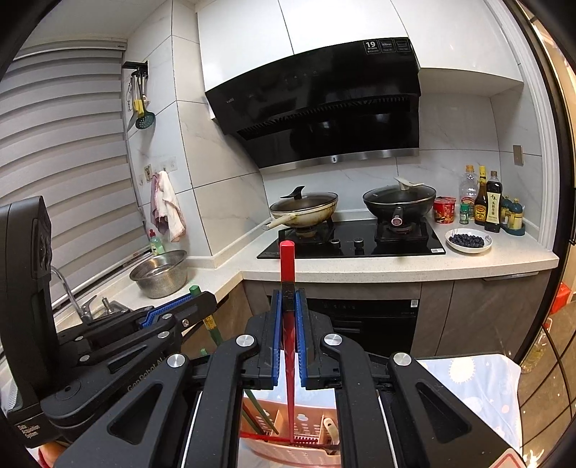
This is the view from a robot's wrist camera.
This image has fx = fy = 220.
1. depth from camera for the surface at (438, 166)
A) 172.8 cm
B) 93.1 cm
B
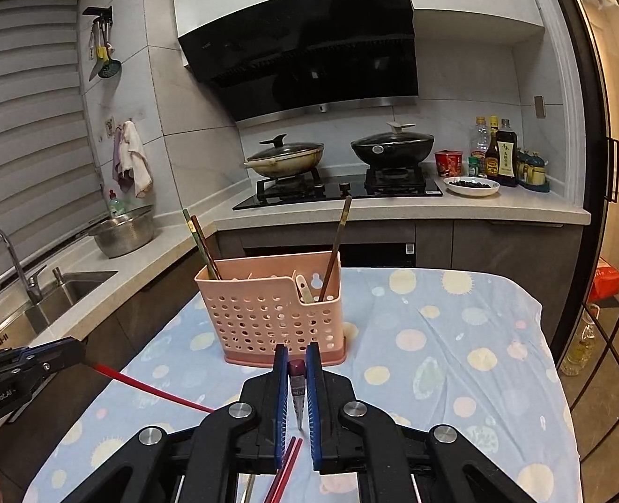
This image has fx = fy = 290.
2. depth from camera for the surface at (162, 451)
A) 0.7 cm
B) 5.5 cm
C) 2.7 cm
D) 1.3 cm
B
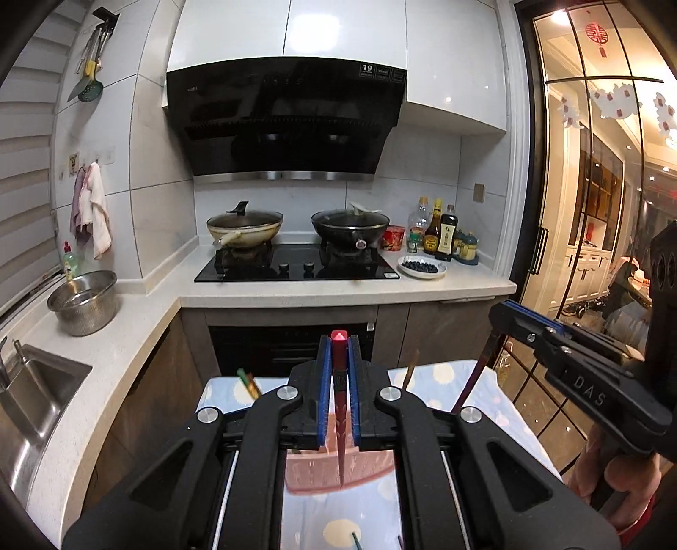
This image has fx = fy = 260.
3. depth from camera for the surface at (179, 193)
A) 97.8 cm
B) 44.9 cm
A
